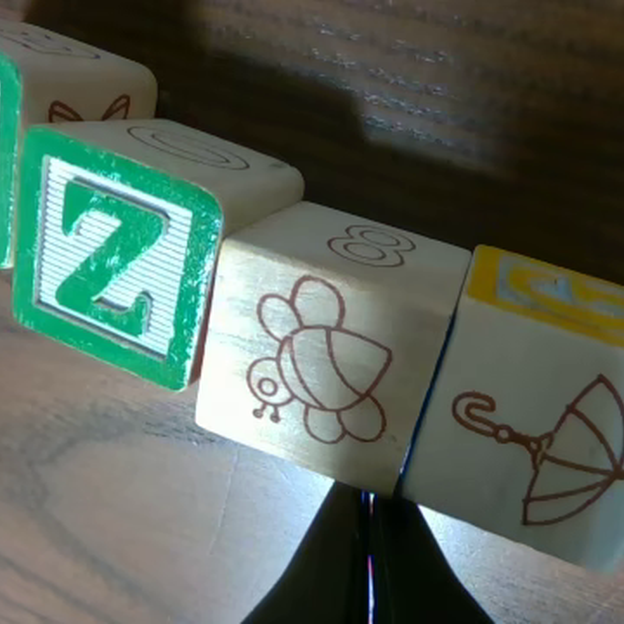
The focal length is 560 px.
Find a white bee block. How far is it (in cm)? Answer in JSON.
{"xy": [335, 285], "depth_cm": 6.8}
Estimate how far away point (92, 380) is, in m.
0.123
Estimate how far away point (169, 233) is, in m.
0.071
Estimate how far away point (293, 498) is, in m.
0.119
